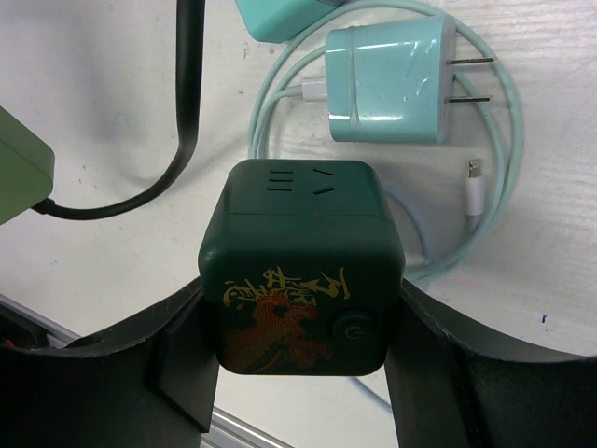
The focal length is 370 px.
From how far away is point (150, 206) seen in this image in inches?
9.98

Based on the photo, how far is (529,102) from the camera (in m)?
0.134

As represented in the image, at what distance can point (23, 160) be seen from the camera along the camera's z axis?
16.6 centimetres

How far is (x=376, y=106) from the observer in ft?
0.435

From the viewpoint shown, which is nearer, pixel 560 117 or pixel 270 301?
pixel 270 301

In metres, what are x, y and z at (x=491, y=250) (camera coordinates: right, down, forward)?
(0.081, 0.009, 0.159)

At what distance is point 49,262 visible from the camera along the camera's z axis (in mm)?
353

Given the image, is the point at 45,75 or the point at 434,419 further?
the point at 45,75

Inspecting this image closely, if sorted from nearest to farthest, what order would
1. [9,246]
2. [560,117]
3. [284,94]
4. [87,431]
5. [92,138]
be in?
[87,431] → [560,117] → [284,94] → [92,138] → [9,246]

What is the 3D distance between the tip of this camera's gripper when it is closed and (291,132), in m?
0.075

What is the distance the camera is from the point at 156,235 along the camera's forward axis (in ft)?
0.857

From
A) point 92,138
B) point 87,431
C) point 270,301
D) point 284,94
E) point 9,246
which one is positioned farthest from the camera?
point 9,246

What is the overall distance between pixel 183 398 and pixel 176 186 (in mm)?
173

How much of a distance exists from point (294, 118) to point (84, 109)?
0.166m

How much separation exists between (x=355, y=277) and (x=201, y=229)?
16.2cm

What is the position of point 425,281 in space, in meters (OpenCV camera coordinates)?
(0.058, 0.025, 0.177)

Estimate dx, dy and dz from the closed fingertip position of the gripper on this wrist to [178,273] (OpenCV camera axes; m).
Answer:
(-0.091, 0.014, 0.115)

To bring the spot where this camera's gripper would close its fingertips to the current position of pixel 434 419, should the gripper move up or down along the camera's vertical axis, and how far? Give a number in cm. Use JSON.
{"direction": "down", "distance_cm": 1.8}

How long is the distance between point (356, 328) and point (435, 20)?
99 millimetres

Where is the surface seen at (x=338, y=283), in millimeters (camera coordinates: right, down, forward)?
(9, 14, 99)

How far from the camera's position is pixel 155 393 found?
2.60 inches

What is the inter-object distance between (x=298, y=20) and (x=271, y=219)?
0.091 meters

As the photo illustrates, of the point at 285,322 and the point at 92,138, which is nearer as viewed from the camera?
the point at 285,322

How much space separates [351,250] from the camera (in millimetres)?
96

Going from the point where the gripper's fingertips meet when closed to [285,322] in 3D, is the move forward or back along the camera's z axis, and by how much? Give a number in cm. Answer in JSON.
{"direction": "back", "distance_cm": 4.3}

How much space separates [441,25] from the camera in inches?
4.51

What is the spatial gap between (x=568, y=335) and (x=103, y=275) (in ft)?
1.080
